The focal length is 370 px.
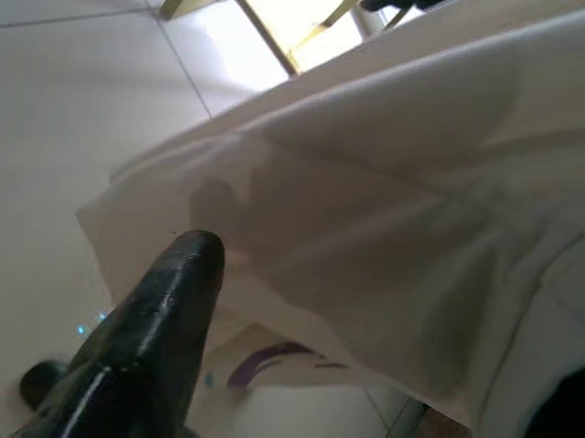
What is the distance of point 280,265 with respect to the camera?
0.117m

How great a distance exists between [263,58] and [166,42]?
24.6cm

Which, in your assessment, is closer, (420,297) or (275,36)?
(420,297)

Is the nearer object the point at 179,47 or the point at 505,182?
the point at 505,182

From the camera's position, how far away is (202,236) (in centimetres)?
9.1

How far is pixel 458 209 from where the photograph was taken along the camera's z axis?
0.096 meters

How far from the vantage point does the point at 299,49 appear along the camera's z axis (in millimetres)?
1033

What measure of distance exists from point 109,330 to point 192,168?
6.7 cm

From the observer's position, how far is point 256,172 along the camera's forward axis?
0.113 metres

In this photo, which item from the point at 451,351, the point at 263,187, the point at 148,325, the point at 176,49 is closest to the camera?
the point at 148,325

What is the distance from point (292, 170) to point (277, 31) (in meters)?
1.023

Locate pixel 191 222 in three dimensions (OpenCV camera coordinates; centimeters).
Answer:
(-3.6, 0.1, 12.3)

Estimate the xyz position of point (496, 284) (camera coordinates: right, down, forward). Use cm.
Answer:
(4.7, 1.5, 8.6)

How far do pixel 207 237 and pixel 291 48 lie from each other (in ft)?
3.379

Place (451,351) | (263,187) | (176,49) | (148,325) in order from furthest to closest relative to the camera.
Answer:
(176,49)
(263,187)
(451,351)
(148,325)

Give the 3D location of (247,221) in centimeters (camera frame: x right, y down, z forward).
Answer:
(-1.6, 0.1, 11.7)

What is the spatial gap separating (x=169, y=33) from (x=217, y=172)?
32.15 inches

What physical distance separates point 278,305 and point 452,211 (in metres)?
0.061

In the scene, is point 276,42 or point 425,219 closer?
point 425,219

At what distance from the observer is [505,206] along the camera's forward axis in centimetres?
8.9

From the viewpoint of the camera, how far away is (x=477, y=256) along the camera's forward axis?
91mm

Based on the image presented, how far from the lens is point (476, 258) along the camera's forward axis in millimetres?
91

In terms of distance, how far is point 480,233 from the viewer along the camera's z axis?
0.301ft
